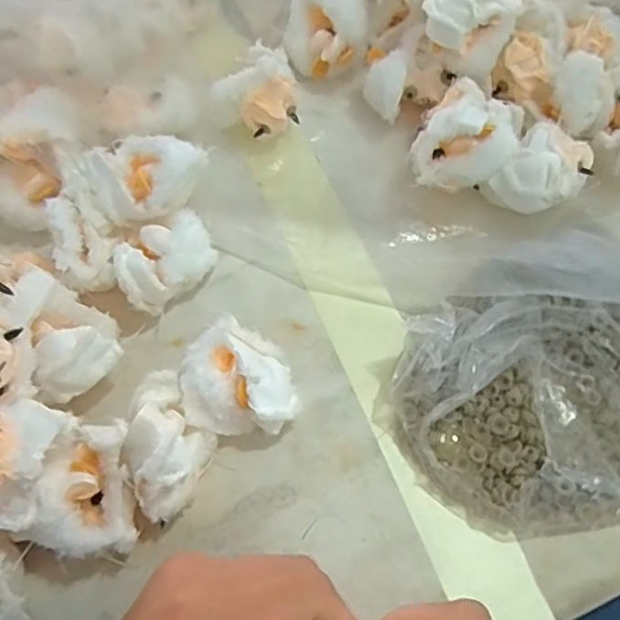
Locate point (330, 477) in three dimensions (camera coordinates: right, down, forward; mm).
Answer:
(10, 85, 318)

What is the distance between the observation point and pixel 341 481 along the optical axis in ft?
1.043

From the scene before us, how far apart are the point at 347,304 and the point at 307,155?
0.114 metres

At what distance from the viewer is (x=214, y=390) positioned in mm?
302

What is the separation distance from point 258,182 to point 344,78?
0.346 feet

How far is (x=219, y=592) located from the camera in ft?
0.723

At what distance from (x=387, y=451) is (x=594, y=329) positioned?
0.132m

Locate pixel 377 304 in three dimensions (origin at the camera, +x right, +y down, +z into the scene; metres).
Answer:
(0.039, -0.003, 0.362)

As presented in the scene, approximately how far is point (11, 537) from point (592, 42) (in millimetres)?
442

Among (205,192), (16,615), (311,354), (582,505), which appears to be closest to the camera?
(16,615)

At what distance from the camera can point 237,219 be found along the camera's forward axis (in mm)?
382

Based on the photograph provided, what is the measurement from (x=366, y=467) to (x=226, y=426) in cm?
7.5

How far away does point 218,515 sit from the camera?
30.7 cm

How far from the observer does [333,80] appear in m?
0.438

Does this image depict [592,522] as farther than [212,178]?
No

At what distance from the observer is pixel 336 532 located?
1.008 ft

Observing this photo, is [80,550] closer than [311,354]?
Yes

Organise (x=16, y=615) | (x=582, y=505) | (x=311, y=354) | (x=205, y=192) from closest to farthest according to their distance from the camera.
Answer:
1. (x=16, y=615)
2. (x=582, y=505)
3. (x=311, y=354)
4. (x=205, y=192)

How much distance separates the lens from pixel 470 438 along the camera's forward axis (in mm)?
325

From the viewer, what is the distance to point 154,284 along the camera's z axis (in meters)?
0.329

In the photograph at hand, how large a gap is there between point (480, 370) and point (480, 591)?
0.104 m

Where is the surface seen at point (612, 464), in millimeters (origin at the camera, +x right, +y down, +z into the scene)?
(152, 78, 316)

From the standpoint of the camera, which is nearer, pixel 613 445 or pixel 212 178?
pixel 613 445
